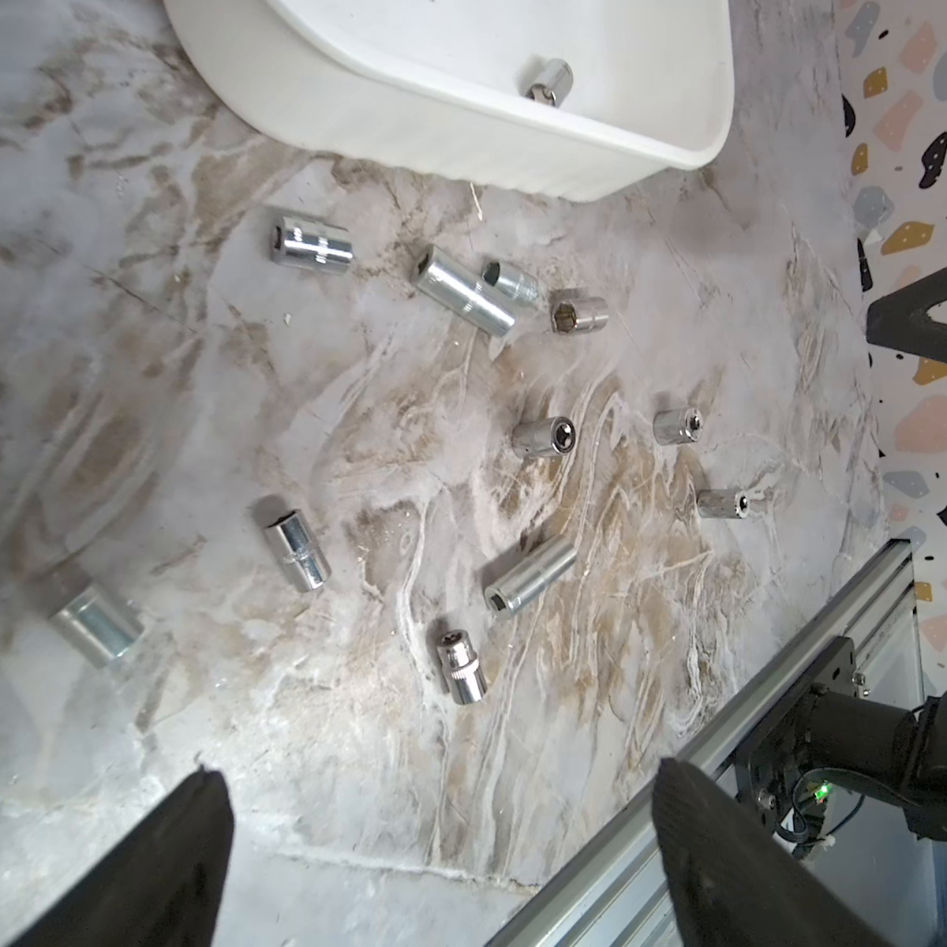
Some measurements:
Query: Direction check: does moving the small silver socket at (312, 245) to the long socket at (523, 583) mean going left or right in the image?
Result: right
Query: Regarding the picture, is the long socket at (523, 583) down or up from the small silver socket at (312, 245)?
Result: down
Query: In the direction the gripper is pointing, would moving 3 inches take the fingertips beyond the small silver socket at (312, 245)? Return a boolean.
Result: False
